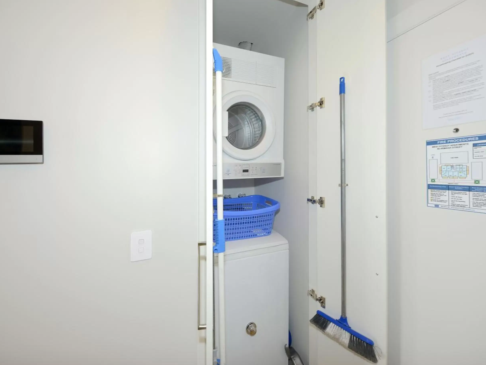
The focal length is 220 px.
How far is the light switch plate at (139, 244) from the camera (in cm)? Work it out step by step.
Opposite edges: (140, 231), (140, 260)
Actual size ~ 13.6 cm
Size in the image = 260 - 231 = 29 px
Distance = focal length * actual size / size in the image = 220 * 13.6 / 29 = 103.2 cm
